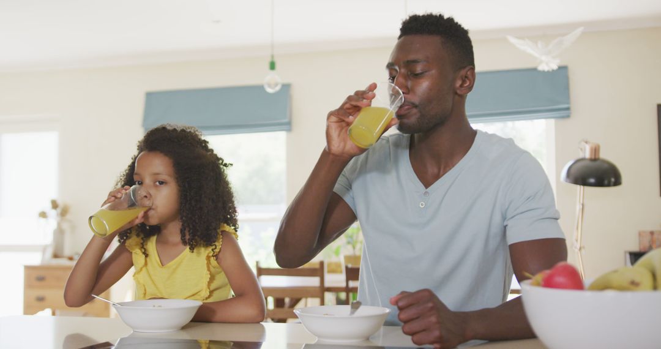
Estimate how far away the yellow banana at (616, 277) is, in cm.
72.7
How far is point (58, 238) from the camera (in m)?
5.293
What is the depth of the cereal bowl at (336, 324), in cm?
102.1
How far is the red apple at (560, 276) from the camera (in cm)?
73.1
